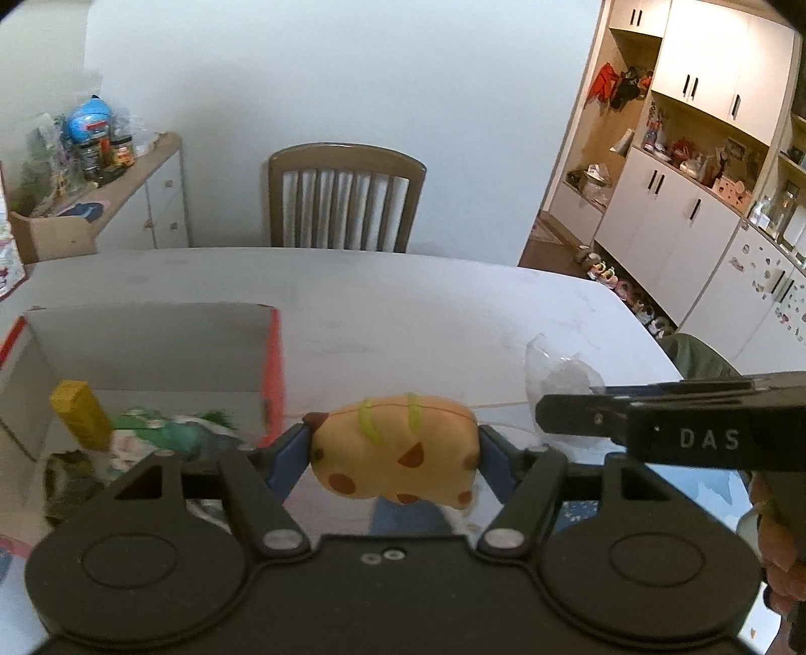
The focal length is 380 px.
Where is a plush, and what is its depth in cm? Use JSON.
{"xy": [392, 451], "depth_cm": 12.4}
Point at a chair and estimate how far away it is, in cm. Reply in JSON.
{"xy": [345, 197], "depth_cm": 103.2}
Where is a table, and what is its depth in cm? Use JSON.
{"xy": [403, 302], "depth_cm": 48.4}
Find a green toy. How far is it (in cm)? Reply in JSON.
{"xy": [166, 428], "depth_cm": 20.2}
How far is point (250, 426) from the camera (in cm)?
31.0
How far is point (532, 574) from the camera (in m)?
0.05
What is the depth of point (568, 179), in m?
2.53
